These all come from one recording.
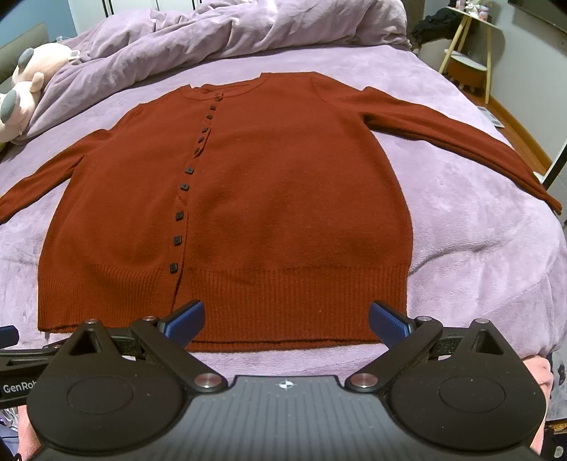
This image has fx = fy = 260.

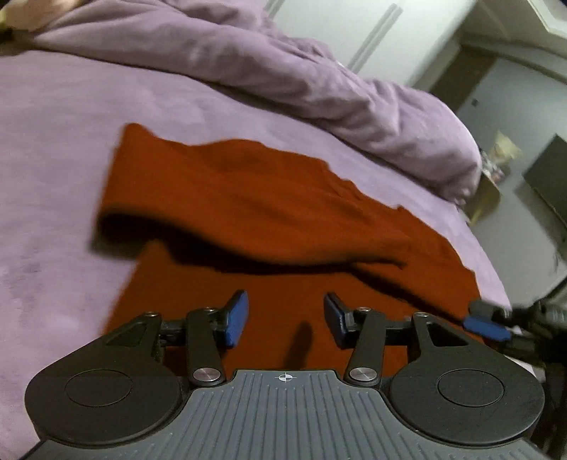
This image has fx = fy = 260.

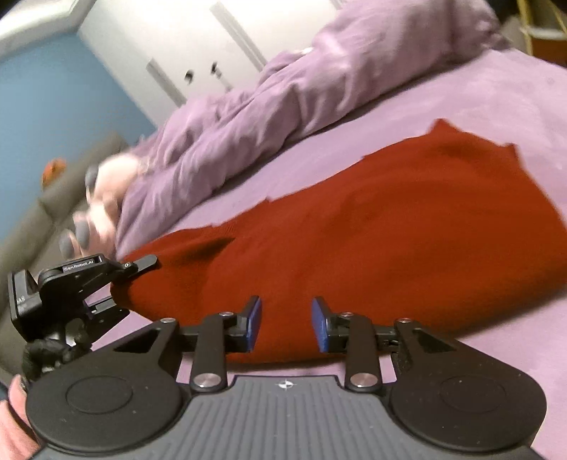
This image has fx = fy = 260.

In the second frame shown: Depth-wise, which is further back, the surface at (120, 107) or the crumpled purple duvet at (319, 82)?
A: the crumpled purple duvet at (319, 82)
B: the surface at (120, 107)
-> A
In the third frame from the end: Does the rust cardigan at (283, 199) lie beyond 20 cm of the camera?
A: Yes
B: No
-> A
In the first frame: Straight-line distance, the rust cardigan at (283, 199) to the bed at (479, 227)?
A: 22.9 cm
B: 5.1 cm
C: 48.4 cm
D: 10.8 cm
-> A
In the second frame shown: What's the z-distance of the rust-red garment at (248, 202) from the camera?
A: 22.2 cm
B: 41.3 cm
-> A
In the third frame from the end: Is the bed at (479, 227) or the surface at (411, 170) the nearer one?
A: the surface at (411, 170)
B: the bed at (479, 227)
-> B
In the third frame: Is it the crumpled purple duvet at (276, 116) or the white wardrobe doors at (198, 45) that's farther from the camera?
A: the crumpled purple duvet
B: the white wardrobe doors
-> B
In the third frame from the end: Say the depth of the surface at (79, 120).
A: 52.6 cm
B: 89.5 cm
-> A
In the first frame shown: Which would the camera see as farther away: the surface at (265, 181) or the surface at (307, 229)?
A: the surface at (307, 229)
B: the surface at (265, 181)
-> B
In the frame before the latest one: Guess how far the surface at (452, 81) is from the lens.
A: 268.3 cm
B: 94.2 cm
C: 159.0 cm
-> A
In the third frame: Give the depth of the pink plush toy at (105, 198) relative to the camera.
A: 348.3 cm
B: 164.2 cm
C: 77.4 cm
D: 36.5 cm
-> C
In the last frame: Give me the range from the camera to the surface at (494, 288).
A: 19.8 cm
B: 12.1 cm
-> B
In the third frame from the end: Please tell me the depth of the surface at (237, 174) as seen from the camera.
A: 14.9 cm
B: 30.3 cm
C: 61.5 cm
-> B
